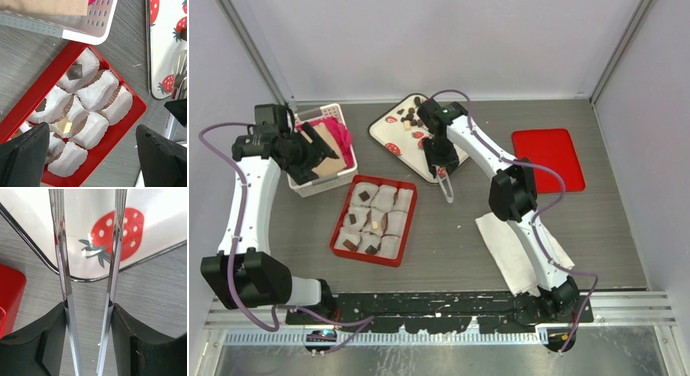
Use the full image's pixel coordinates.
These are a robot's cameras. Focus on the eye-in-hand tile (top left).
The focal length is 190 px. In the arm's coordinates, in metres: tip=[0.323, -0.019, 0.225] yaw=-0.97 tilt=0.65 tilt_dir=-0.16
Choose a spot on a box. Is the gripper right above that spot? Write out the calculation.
Box: at (39, 90)
Spot straight below the gripper: (38, 70)
Offset right in the image ≈ -0.007 m
Offset up in the image ≈ -0.023 m
Image right, in the arm's axes = (cos(yaw), sin(yaw)) = (cos(-0.97), sin(-0.97)) = (0.565, -0.825)
Image up, in the arm's axes = (-sin(yaw), cos(yaw)) = (0.825, 0.565)
Move = offset right × image right + offset up × image up = -0.007 × (0.565, -0.825) + (-0.023) × (0.825, 0.565) = (-0.023, -0.007) m
New position = tip + move = (0.323, -0.019) + (-0.023, -0.007) = (0.300, -0.026) m
Length of the move = √((-0.023)² + (-0.007)²) = 0.024 m
Lined up (within 0.02 m)? 0.024 ≥ 0.02, so no
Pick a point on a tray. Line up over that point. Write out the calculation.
Tray: at (166, 38)
Spot straight below the gripper: (38, 70)
Offset right in the image ≈ 0.285 m
Offset up in the image ≈ 0.042 m
Image right, in the arm's axes = (cos(yaw), sin(yaw)) = (cos(-0.97), sin(-0.97)) = (0.565, -0.825)
Image up, in the arm's axes = (-sin(yaw), cos(yaw)) = (0.825, 0.565)
Move = offset right × image right + offset up × image up = 0.285 × (0.565, -0.825) + 0.042 × (0.825, 0.565) = (0.196, -0.211) m
New position = tip + move = (0.323, -0.019) + (0.196, -0.211) = (0.519, -0.230) m
Length of the move = √(0.196² + (-0.211)²) = 0.288 m
Already lined up (within 0.02 m)? 0.288 ≥ 0.02, so no
